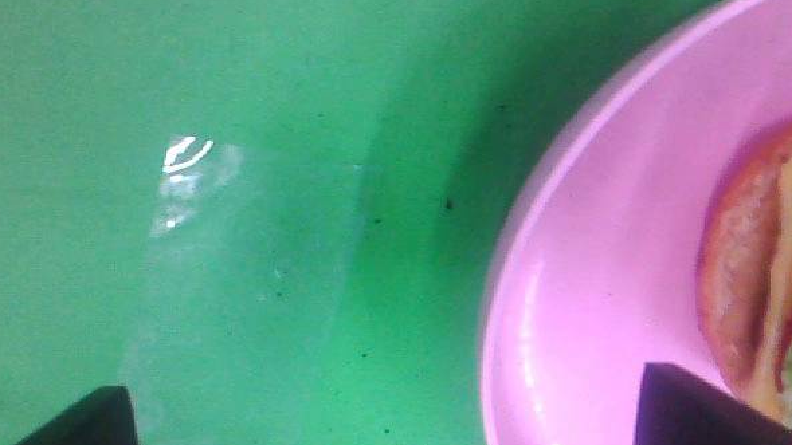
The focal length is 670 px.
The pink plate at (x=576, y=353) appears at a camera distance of 21.3 cm.
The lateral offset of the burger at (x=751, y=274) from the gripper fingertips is 11.1 cm right.
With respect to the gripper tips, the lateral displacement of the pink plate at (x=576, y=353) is 6.5 cm right.
